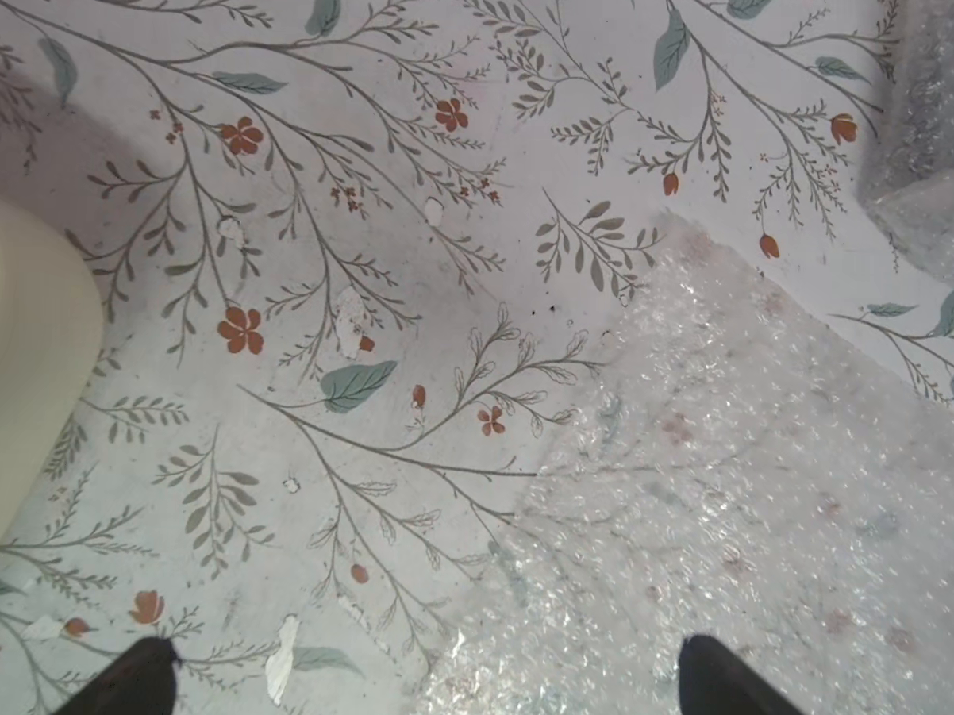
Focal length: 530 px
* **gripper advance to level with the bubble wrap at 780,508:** 12.2 cm
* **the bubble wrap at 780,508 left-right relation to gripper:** right
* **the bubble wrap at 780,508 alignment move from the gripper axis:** right by 14.8 cm, then down by 7.5 cm
